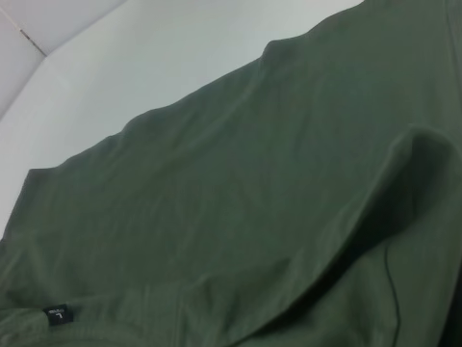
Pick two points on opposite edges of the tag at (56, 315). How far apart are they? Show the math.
True span ≈ 1.7 cm
Opposite edges: (48, 317), (70, 312)
Apparent span = sqrt((70 - 48)^2 + (317 - 312)^2) = 23 px
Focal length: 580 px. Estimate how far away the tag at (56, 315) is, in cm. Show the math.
Depth = focal length * true span / apparent span = 580 * 1.7 / 23 = 42.9 cm
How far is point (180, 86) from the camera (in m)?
0.648
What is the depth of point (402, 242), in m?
0.301
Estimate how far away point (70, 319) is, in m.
0.436
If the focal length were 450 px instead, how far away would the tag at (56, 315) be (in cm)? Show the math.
Depth = focal length * true span / apparent span = 450 * 1.7 / 23 = 33.3 cm
